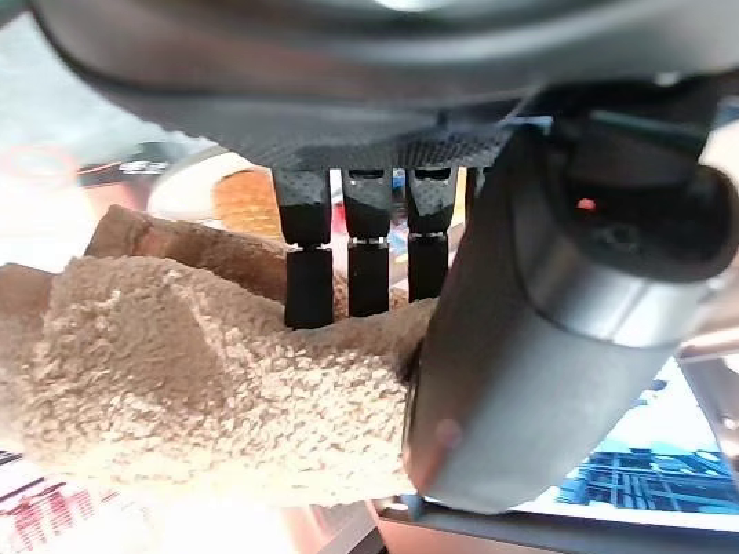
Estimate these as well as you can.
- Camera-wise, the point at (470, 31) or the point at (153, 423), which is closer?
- The point at (470, 31).
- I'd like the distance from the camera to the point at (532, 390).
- Around 7 cm.
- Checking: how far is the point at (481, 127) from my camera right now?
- Around 7 cm.
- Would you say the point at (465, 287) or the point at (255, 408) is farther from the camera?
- The point at (255, 408).
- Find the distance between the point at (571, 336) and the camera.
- Around 6 cm.
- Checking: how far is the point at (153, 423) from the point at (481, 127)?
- Around 10 cm.
